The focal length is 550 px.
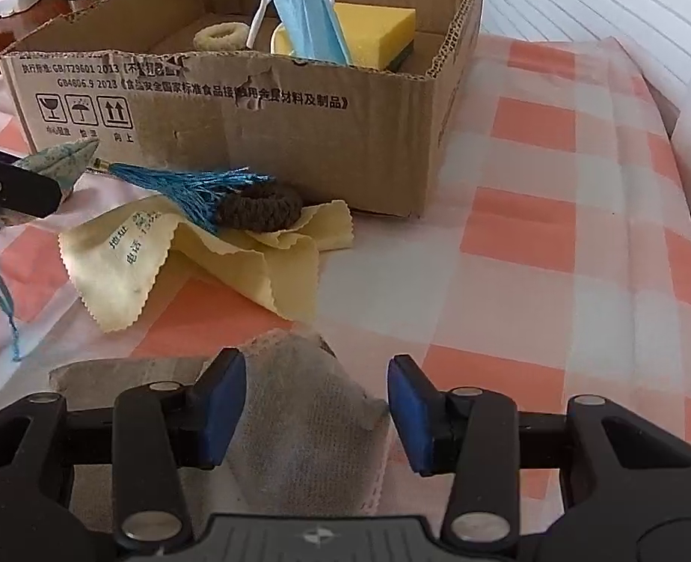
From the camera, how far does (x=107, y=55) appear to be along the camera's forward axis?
9.46 inches

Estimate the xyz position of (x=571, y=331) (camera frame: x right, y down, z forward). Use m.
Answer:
(0.095, 0.022, 0.220)

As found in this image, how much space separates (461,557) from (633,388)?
0.577 feet

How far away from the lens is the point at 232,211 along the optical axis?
24.1cm

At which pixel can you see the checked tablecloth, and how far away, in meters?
(547, 232), 0.264 meters

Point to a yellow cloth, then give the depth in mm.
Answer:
(203, 258), 235 mm

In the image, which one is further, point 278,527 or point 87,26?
point 87,26

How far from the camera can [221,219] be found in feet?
0.797

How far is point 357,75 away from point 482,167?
116mm

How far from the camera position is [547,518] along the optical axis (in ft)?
0.535

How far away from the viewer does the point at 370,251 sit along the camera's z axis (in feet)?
0.844

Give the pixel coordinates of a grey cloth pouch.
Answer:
[292, 418]

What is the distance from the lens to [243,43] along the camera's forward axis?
38.2cm

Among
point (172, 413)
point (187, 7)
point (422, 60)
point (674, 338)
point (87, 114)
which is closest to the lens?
point (172, 413)

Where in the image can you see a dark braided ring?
[257, 205]

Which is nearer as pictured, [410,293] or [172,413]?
[172,413]

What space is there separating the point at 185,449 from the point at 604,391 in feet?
0.552

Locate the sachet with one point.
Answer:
(57, 165)

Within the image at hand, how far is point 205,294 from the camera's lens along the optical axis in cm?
23.8

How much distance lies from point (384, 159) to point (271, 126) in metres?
0.054

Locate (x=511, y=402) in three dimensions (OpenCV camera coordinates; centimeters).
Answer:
(2.9, 2.1, 9.3)

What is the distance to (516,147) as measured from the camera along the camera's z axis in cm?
32.0
